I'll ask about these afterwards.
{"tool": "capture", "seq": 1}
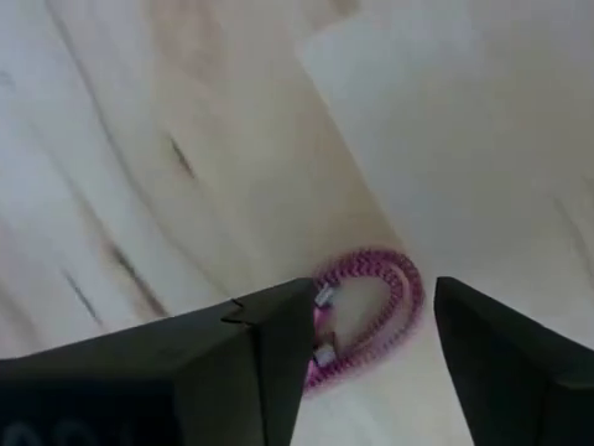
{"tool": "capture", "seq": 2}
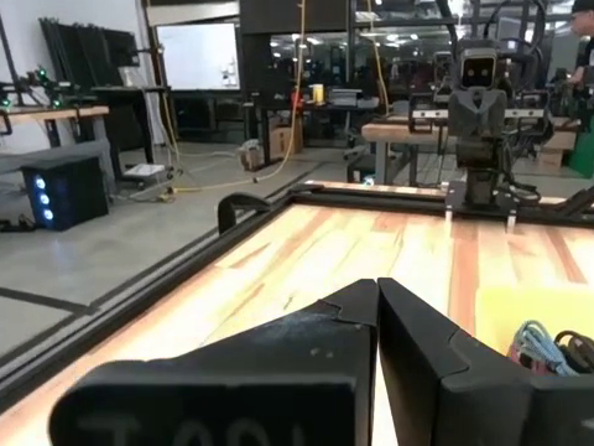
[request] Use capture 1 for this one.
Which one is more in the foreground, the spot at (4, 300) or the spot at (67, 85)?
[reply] The spot at (67, 85).
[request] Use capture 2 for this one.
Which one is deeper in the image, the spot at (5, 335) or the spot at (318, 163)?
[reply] The spot at (318, 163).
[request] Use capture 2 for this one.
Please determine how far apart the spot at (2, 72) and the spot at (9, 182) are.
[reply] About 1.153m.
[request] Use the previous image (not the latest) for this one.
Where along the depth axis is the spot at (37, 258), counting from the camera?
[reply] About 0.134m.
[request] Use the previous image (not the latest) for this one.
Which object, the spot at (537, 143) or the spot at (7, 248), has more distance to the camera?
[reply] The spot at (7, 248).
